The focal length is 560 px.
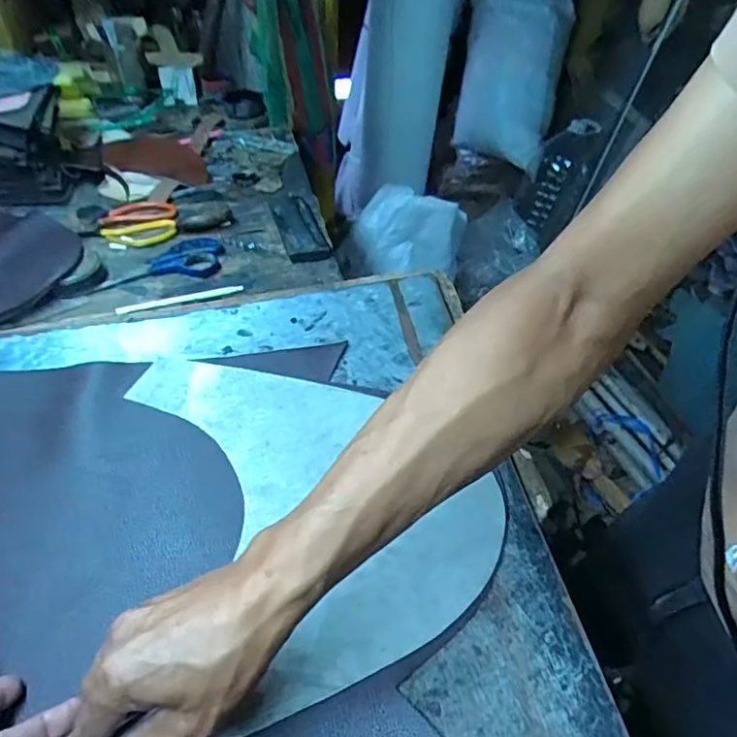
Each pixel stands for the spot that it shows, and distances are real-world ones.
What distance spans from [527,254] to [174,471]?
1.506 m

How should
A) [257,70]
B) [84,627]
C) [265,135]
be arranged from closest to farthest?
[84,627]
[265,135]
[257,70]

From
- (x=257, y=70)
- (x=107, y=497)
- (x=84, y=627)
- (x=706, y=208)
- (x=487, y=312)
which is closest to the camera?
(x=706, y=208)

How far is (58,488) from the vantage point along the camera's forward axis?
460 mm

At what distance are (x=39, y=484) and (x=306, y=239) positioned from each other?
0.419m

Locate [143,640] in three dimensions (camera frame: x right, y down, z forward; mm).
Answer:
(-113, 136, 279)

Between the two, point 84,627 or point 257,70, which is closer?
point 84,627

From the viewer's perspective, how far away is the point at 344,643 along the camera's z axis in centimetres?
37.2

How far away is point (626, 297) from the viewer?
29.7 cm

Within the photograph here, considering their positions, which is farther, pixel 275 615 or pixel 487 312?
pixel 487 312

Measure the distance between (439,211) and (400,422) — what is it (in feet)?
3.358

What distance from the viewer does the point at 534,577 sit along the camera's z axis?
0.406 metres

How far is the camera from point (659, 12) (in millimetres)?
1441

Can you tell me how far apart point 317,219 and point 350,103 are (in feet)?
6.150

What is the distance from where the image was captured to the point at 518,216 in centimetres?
176.8

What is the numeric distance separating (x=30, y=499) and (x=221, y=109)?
87.2 cm

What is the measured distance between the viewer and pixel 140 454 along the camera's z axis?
478 mm

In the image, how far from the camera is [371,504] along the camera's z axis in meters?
0.296

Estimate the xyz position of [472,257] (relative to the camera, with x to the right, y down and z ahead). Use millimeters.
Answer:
(327, -349, 1748)

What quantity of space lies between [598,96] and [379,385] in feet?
5.325

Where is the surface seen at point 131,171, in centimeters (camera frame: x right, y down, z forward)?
(-37.5, -31.2, 88.0)

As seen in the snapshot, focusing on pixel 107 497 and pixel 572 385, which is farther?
pixel 107 497

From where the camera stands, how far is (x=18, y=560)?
0.417 m
